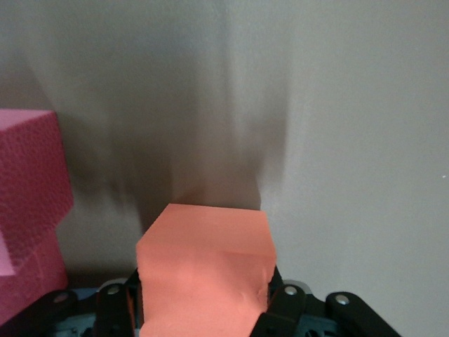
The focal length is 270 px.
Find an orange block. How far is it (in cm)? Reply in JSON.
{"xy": [205, 274], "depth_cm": 11.7}
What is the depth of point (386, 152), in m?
0.172
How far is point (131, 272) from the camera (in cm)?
19.0
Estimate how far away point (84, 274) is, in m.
0.187
